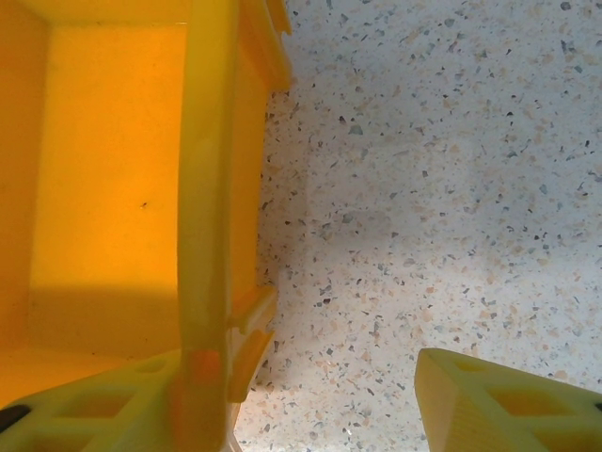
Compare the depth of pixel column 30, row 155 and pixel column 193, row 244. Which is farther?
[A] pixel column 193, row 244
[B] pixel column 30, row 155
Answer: B
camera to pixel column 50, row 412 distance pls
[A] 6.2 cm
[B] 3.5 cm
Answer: A
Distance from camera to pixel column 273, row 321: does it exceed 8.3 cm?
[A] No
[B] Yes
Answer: B
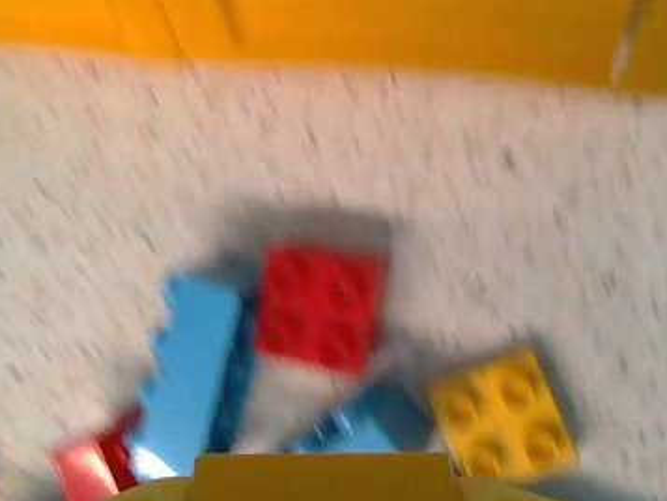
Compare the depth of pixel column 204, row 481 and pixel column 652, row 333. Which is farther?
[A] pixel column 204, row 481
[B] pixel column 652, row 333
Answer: B
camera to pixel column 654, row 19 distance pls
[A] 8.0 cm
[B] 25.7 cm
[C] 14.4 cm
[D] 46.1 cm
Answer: C
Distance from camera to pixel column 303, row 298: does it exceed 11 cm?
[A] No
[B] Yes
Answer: B
